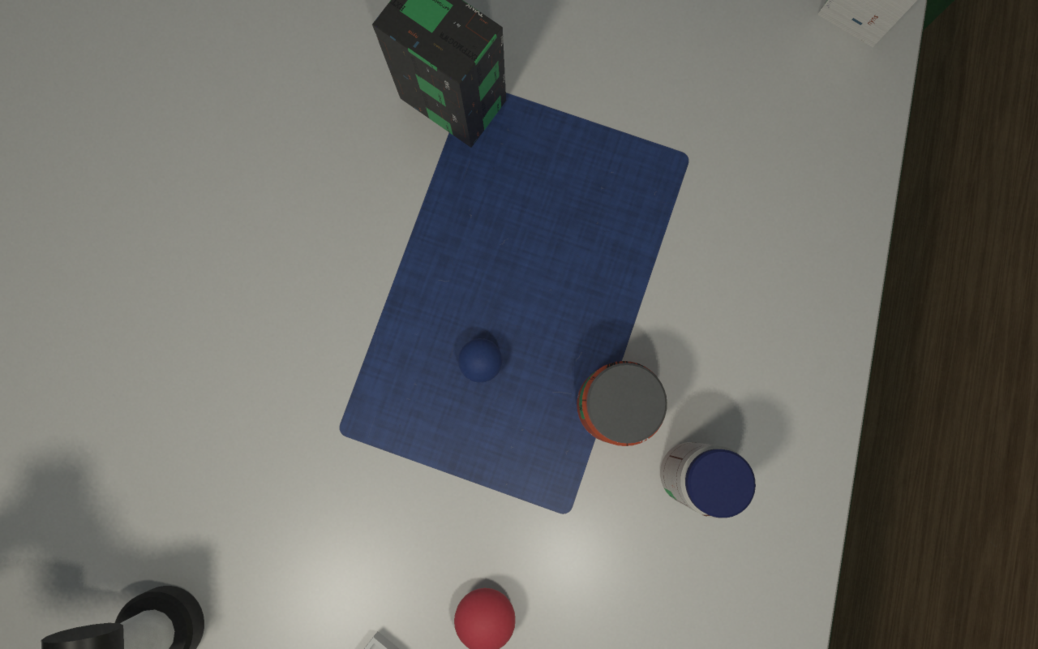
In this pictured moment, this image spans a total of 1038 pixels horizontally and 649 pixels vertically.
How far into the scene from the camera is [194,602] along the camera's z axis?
76.5cm

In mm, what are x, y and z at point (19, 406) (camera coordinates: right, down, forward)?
(-495, 82, 798)

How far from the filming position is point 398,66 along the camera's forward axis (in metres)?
0.732

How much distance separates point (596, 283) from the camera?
809 millimetres

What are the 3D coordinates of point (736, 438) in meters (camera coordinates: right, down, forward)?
(0.214, 0.112, 0.792)

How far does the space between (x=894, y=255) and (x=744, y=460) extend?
3.128 ft

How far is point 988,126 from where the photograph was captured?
1205 mm

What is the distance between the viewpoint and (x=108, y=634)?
2.028ft

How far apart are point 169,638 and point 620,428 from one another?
1.474 feet

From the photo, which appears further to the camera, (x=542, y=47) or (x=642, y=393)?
(x=542, y=47)

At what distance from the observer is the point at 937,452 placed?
116.4cm

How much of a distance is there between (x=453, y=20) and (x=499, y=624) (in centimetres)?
52.6

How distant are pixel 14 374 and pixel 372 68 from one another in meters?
0.473

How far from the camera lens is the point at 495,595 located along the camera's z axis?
738mm

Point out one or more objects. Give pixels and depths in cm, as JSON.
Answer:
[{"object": "jar", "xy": [622, 403], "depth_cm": 70.0}]

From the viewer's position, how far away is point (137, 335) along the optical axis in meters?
0.805

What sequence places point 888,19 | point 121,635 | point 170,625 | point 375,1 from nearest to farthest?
point 121,635
point 170,625
point 888,19
point 375,1

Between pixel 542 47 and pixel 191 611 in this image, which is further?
pixel 542 47
